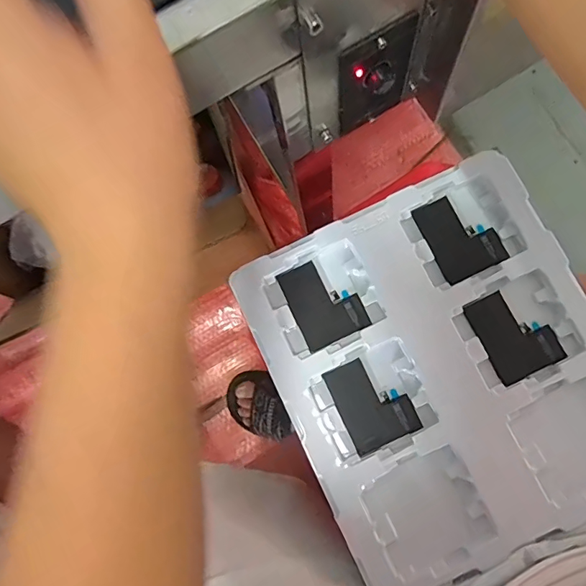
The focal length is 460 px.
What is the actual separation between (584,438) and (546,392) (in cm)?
4.9

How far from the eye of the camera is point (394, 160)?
0.975 m

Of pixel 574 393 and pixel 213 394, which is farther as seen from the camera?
pixel 213 394

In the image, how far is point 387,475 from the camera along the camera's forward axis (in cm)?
38.6

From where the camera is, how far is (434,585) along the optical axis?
0.359 meters

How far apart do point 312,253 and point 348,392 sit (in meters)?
0.130

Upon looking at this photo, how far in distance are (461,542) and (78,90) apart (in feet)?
1.320

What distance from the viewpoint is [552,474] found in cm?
36.8

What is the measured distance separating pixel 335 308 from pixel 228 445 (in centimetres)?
60.0

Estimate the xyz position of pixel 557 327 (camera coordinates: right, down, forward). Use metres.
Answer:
(0.233, 0.030, 0.392)

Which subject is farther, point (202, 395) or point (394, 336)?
point (202, 395)

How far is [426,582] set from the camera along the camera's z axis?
0.361 metres

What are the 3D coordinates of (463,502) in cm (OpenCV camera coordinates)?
(14.3, 17.6, 37.4)

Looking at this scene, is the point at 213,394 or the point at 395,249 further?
the point at 213,394

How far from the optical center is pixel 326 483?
15.14 inches

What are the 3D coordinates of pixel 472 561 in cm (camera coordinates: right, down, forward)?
(14.5, 21.8, 36.0)

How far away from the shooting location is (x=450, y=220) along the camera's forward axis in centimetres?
42.0

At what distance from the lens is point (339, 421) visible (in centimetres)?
39.6

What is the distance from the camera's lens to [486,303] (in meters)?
0.402

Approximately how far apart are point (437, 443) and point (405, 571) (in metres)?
0.106

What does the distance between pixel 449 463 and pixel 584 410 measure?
12.5cm
